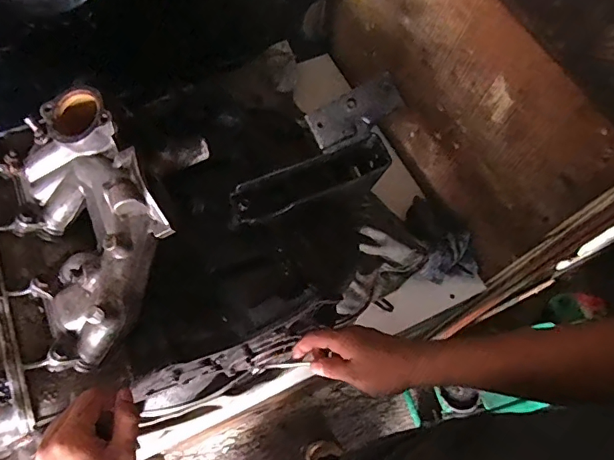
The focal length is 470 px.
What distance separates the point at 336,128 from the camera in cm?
55.1

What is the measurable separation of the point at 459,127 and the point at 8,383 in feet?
2.090

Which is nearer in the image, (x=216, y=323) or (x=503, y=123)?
(x=216, y=323)

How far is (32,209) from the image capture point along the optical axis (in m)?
0.458

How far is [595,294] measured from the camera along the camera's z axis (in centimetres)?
149.0

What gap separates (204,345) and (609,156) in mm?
462

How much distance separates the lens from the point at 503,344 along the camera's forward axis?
43.4 cm

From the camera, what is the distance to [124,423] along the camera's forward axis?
372 mm

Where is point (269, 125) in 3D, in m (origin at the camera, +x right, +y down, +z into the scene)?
(-0.053, -0.146, 0.653)

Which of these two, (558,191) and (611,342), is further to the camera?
(558,191)

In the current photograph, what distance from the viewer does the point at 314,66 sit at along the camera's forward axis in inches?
35.47

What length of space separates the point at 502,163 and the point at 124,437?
0.563 m

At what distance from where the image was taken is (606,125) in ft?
1.647

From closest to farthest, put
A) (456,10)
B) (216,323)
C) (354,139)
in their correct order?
(216,323)
(354,139)
(456,10)

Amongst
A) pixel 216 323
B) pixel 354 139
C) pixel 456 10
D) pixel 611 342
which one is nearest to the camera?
pixel 611 342

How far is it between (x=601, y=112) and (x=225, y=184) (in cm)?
40.8

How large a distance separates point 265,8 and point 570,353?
65.9cm

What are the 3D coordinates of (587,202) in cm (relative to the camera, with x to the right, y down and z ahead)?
(32.3, -3.2, 57.2)

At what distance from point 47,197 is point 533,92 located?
21.59 inches

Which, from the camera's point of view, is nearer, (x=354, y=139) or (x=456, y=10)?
(x=354, y=139)

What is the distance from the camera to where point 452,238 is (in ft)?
2.444

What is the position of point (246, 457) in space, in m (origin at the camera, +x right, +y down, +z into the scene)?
(-0.161, 0.601, 1.225)

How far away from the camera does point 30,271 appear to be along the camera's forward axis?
17.33 inches
